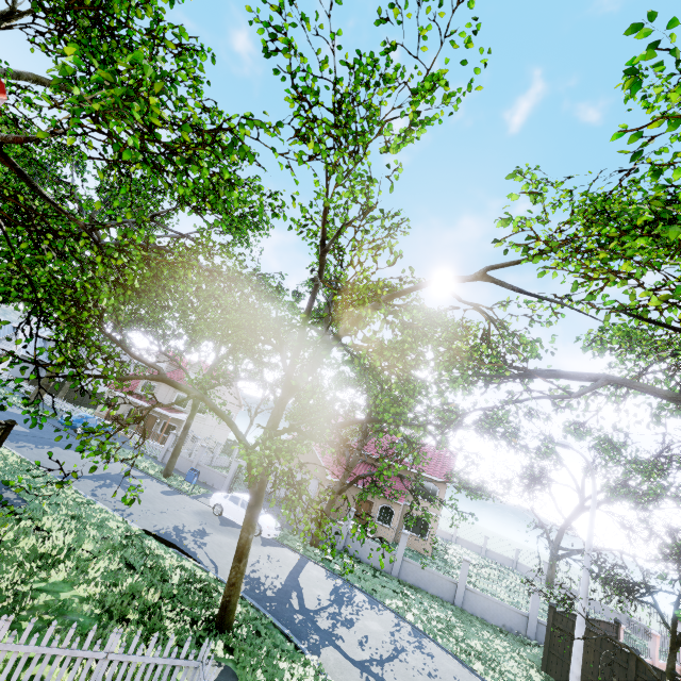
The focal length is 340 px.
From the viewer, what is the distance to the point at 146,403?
3372cm

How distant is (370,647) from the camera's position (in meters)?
11.7

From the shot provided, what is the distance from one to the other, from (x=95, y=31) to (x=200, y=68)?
418 centimetres

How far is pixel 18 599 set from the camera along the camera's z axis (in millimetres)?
7699

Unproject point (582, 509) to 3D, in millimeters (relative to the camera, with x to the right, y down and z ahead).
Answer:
(25505, 17769, 35875)

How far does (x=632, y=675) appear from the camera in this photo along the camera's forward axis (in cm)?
1227

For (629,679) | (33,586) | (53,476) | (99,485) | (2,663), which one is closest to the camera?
(2,663)

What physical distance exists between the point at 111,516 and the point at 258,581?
6744 mm

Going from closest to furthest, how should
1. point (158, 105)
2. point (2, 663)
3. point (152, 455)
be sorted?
point (158, 105) < point (2, 663) < point (152, 455)

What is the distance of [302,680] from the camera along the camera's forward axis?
868 cm

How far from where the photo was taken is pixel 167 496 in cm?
1995

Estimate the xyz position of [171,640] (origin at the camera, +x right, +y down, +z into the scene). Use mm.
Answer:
(-3285, 5835, 6633)

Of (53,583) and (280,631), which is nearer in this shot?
(53,583)

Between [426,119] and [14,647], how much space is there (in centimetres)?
1123

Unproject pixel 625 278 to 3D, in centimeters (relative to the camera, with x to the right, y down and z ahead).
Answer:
(393, -86, 470)

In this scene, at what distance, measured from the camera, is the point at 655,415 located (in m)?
6.50

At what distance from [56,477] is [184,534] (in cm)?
724

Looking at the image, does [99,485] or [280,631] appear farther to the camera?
[99,485]

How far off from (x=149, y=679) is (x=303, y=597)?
791 cm

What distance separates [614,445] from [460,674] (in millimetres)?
10044

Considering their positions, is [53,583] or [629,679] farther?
[629,679]

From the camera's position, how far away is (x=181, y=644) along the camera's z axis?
837 centimetres

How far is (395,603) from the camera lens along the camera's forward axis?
52.7ft
